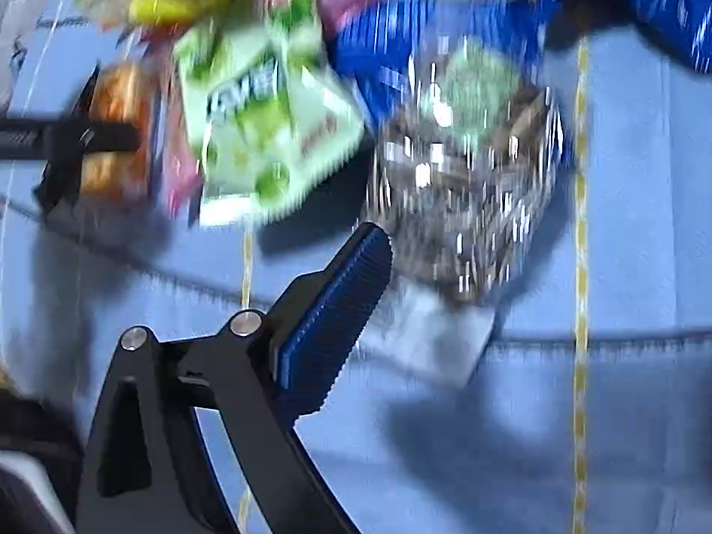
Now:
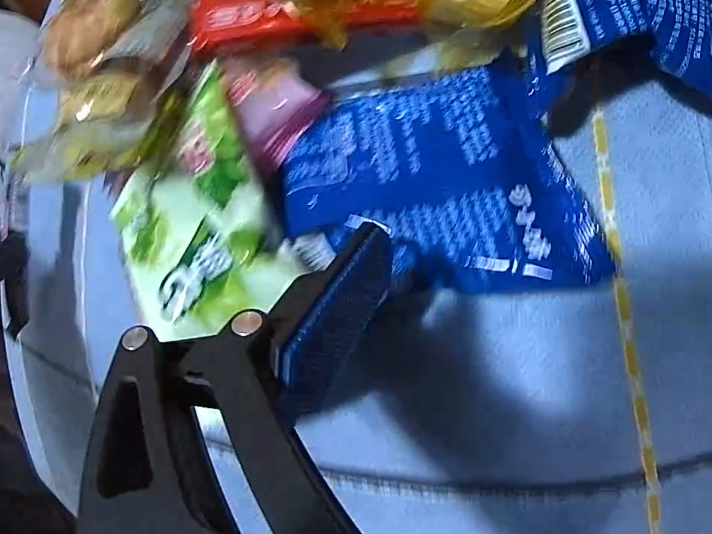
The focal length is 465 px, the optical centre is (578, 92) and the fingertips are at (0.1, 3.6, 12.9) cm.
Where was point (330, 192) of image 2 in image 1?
[371, 56]
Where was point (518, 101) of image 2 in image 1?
[525, 21]
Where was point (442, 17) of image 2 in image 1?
out of view
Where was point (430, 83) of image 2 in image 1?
out of view
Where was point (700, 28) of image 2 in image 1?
out of view
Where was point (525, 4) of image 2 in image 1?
out of view
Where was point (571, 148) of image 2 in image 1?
[559, 61]
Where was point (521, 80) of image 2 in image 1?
[531, 7]
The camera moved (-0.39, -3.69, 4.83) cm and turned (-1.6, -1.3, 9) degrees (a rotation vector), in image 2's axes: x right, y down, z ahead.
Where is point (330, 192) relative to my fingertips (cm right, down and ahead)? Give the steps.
Match in image 1: (371, 56)
Lens distortion: too large to triangulate
Depth by eye ≈ 12.3 cm
Right of the camera ≈ -7.5 cm
Down from the camera ≈ 3.0 cm
Offset = (right, down, depth) - fingertips = (-7.5, 3.0, 12.3) - (0.1, 3.6, 12.9) = (-7.6, -0.6, -0.6) cm
Between the fingers? no
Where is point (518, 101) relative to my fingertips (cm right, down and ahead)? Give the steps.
Match in image 1: (525, 21)
Lens distortion: small
Corrected for the turn = (525, 21) rotated by (1.6, 1.3, -9) degrees = (524, 16)
Parallax in y = 16 - 101 = -85 px
Pixels from centre = 16 - 92 = -76 px
Depth = (focal length · move down - pixels from centre · move ahead) / parallax = (465 · (-3.69) - (-76) · 4.83) / (-85) = (-1715.85 - (-367.08)) / (-85) = -1348.77 / (-85) = 15.9 cm
Right of the camera = (x - centre x) · depth / focal length = (518 - 578) · 15.9 / 465 = -2.1 cm
Down from the camera = (y - centre y) · depth / focal length = (101 - 92) · 15.9 / 465 = 0.3 cm
Offset = (right, down, depth) - fingertips = (-2.1, 0.3, 15.9) - (0.1, 3.6, 12.9) = (-2.2, -3.3, 3.0) cm
Between the fingers? no
